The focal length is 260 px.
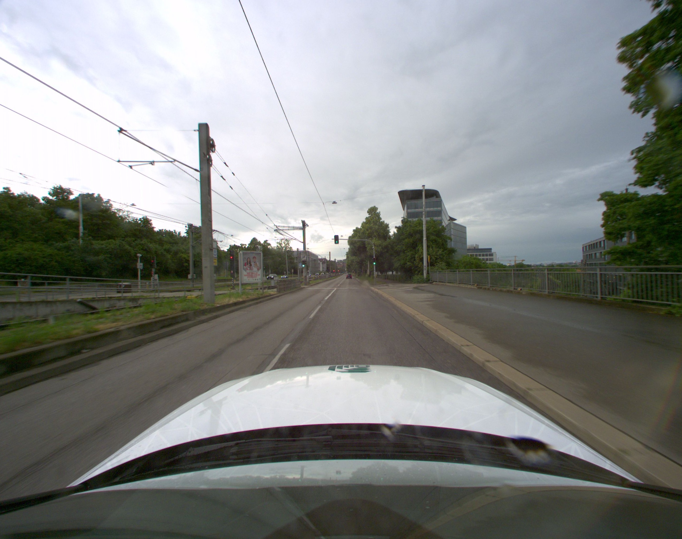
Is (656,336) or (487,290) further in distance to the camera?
(487,290)

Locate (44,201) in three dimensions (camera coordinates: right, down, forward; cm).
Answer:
(-4901, -1062, 4147)

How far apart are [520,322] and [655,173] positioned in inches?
191

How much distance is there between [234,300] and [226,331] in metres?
5.03

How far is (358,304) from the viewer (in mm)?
11538

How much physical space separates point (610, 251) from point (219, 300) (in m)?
15.6

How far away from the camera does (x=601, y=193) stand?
1169 centimetres

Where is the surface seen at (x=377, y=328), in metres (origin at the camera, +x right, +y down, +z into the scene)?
(0.84, 1.59, 6.76)

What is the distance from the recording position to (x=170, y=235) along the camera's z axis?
72951mm

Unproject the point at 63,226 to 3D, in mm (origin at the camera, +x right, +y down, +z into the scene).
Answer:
(-40227, -5860, 36342)

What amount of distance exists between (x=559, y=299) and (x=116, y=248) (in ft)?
138

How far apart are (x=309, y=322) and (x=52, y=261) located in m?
33.8

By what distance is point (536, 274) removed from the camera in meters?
12.4

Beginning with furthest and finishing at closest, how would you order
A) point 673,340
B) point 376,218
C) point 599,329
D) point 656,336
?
point 376,218
point 599,329
point 656,336
point 673,340

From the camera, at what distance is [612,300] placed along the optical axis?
28.6ft

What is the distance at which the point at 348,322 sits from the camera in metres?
7.58

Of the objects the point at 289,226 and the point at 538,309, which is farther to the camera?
the point at 289,226

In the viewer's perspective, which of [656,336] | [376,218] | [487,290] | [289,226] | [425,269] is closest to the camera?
[656,336]

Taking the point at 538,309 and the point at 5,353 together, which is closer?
the point at 5,353

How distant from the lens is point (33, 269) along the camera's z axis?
2437 cm

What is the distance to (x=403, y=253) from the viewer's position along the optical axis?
113ft

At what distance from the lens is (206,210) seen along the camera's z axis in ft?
33.1

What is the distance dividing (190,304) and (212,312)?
34.3 inches
